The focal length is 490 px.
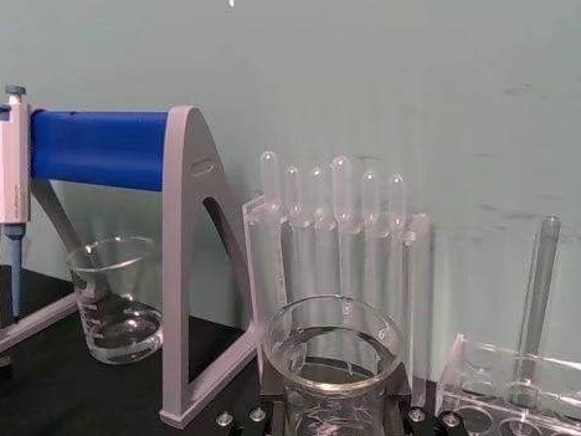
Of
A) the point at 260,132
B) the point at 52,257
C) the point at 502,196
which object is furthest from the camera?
the point at 52,257

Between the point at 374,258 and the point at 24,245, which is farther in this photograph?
the point at 24,245

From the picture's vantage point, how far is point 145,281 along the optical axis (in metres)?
0.53

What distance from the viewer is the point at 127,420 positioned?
447 millimetres

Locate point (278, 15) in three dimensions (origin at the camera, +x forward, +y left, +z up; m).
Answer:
(0.425, 0.010, 0.176)

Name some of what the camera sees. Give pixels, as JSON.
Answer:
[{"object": "flask", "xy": [333, 353]}]

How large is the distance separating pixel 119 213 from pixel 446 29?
451 millimetres

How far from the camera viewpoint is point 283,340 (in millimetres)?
163

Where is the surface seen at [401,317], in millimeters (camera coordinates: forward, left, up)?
(450, -104, -92)

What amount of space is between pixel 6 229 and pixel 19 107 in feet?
0.40

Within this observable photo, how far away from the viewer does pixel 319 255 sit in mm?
474

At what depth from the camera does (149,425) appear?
0.44 metres

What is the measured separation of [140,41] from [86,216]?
0.867 ft

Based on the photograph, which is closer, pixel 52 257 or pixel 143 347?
pixel 143 347

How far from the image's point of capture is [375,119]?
0.41m

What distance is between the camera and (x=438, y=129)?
38.6 centimetres

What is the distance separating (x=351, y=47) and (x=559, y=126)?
171mm

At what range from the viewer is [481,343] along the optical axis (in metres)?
0.42
